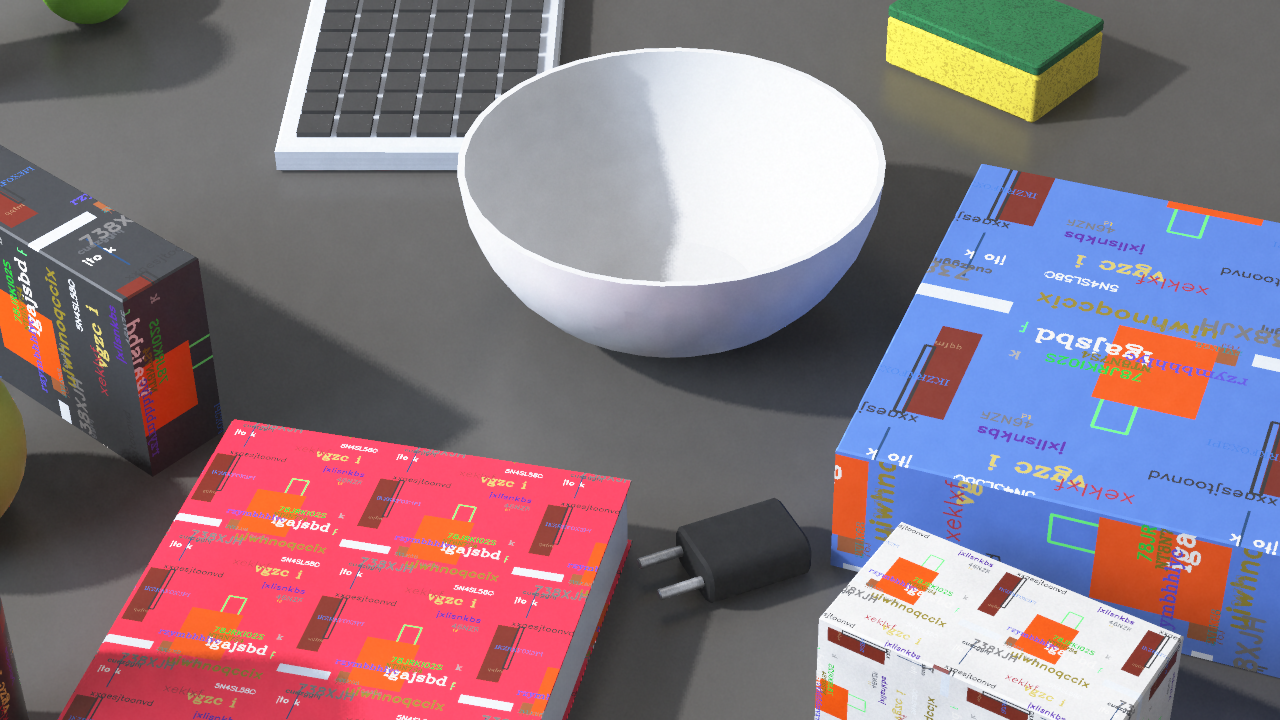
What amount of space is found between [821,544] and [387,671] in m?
0.191

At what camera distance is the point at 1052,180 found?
1.082 metres

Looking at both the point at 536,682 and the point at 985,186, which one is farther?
the point at 985,186

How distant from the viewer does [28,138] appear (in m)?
1.227

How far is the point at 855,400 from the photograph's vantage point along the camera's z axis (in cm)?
106.1

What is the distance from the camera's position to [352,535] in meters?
0.951

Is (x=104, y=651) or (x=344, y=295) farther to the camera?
(x=344, y=295)

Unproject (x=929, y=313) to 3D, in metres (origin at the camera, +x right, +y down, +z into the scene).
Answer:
(0.116, -0.019, 1.009)

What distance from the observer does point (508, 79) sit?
1232 millimetres

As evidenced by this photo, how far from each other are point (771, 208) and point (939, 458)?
0.234 m

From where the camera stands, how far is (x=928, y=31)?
4.070 feet

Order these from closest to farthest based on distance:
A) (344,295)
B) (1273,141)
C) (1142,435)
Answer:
1. (1142,435)
2. (344,295)
3. (1273,141)

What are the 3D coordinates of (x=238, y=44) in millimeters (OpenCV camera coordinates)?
(-206, -161, 1294)

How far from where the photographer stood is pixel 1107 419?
37.63 inches

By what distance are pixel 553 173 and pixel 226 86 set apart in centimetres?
21.3

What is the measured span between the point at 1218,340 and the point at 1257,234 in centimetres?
7.7

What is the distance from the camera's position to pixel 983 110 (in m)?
1.236
